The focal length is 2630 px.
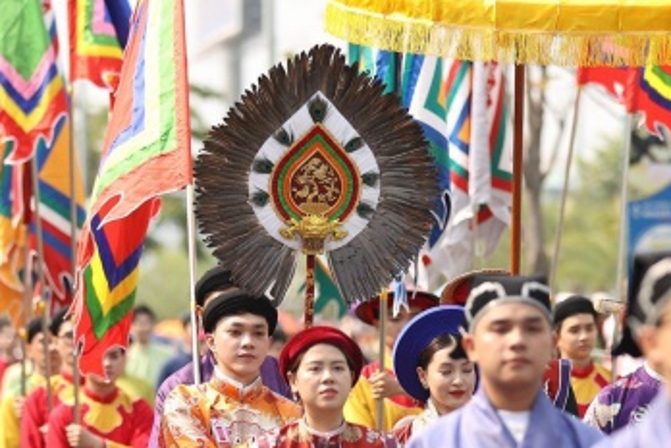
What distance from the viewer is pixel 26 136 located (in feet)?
48.5

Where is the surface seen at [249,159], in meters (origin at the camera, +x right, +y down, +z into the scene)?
(-0.31, -0.23, 9.52)

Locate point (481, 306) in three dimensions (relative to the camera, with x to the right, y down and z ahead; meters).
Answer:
(0.38, 0.21, 6.87)

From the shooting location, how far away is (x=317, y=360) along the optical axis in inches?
336

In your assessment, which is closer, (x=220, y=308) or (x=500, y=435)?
(x=500, y=435)

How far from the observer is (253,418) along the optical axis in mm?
9519

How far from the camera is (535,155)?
24.2 metres

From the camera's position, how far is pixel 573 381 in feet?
42.3

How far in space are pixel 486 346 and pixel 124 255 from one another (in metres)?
4.85

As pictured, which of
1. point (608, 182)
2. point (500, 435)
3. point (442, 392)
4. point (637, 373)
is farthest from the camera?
point (608, 182)

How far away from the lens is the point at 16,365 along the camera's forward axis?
17.9 meters

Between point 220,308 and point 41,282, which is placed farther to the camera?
point 41,282

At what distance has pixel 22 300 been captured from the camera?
16.5 metres

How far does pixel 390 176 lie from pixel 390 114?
23 centimetres

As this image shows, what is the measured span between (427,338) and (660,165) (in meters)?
13.4

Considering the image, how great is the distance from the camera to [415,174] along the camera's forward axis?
31.9ft

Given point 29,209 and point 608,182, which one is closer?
point 29,209

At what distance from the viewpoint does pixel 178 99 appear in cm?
1063

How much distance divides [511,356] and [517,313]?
12cm

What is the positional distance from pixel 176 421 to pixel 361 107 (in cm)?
132

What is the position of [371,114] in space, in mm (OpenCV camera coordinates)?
(130, -398, 9597)

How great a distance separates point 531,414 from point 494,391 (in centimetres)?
11

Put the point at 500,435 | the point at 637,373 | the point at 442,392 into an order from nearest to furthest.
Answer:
the point at 500,435 < the point at 442,392 < the point at 637,373
